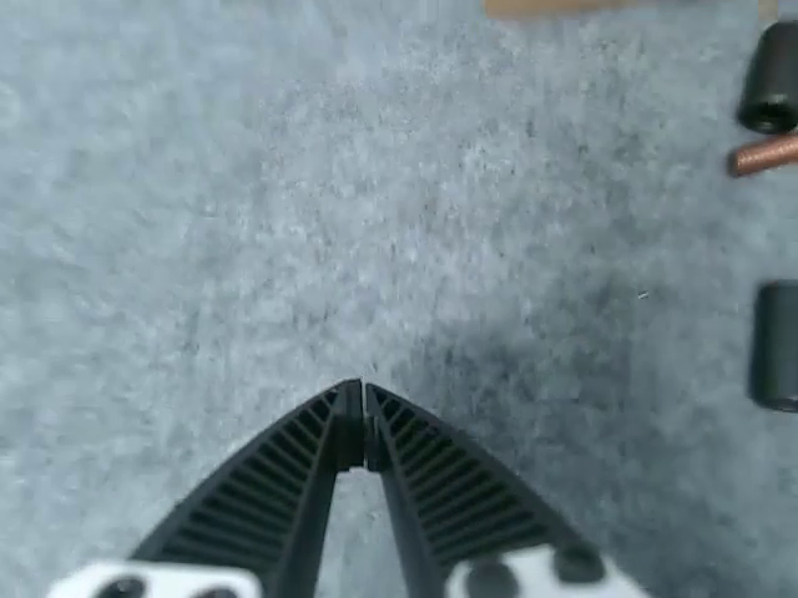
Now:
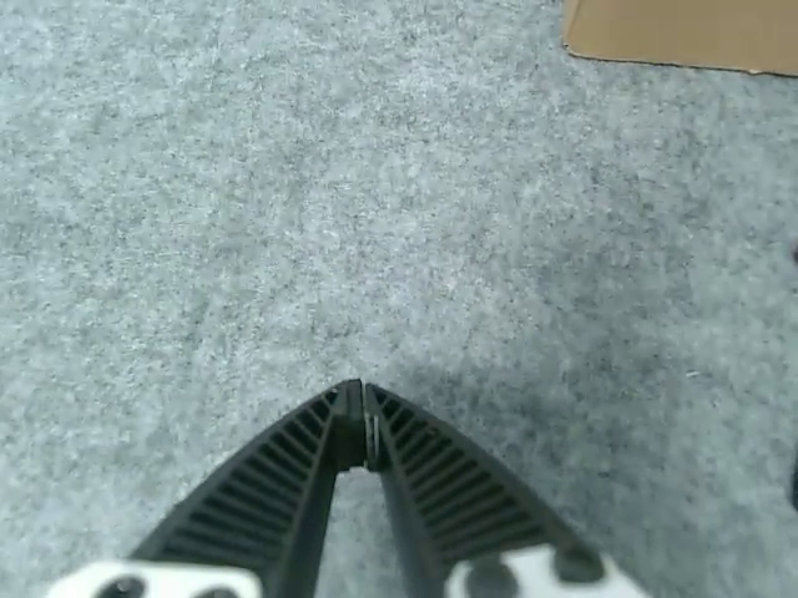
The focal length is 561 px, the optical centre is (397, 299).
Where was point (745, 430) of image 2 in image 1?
[698, 338]
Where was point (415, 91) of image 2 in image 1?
[354, 81]
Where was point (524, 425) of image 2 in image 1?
[496, 370]
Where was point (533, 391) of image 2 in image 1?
[499, 339]
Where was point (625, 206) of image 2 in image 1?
[561, 153]
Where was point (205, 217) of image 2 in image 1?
[182, 236]
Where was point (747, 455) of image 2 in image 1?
[703, 360]
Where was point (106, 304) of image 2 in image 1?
[110, 330]
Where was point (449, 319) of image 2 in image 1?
[415, 287]
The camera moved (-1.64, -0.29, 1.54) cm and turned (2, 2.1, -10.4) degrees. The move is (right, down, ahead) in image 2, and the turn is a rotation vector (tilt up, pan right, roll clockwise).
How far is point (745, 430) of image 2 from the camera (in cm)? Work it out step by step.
Same point in image 1: (698, 338)
Lens distortion: small
Corrected for the turn = (698, 338) rotated by (-2, -2.1, 10.4) degrees = (660, 408)
Parallax in x = 660 − 745 = -85 px
Pixels from centre = 660 − 397 = 263 px
Depth = (focal length × move right − pixels from centre × move ahead) / parallax = (561 × (-1.64) − 263 × 1.54) / (-85) = (-920.04 − 405.02) / (-85) = -1325.06 / (-85) = 15.6 cm
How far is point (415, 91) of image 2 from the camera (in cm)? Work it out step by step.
Same point in image 1: (354, 81)
Lens distortion: small
Corrected for the turn = (354, 81) rotated by (-2, -2.1, 10.4) degrees = (372, 97)
Parallax in x = 372 − 415 = -43 px
Pixels from centre = 372 − 397 = -25 px
Depth = (focal length × move right − pixels from centre × move ahead) / parallax = (561 × (-1.64) − (-25) × 1.54) / (-43) = (-920.04 − (-38.5)) / (-43) = -881.54 / (-43) = 20.5 cm
